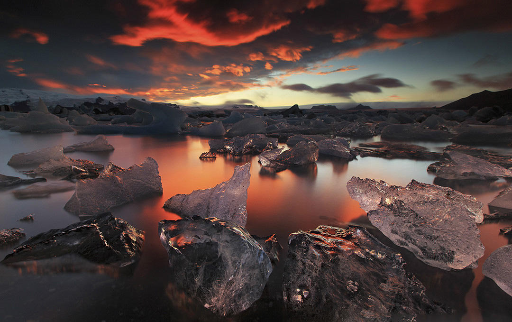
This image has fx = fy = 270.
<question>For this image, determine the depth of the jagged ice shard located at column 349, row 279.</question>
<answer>Approximately 115.5 cm.</answer>
